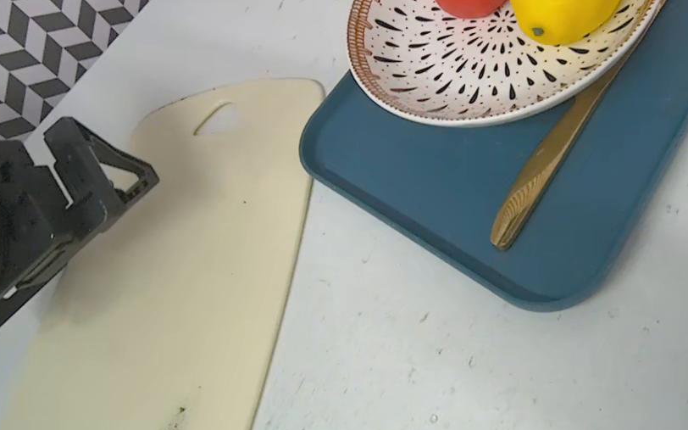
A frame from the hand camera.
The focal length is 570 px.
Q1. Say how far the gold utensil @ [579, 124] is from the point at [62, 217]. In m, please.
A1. Best guess: 0.290 metres.

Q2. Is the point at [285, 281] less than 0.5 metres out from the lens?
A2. Yes

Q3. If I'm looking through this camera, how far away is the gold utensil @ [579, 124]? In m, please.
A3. I'd estimate 0.295 metres.

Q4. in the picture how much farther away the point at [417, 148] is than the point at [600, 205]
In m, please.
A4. Roughly 0.060 metres farther from the camera.

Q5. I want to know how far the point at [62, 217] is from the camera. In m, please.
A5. 0.332 metres or so.

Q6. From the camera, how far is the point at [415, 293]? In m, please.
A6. Estimated at 0.301 metres.

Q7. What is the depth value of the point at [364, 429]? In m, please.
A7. I'd say 0.284 metres.

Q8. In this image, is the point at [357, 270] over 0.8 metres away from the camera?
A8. No

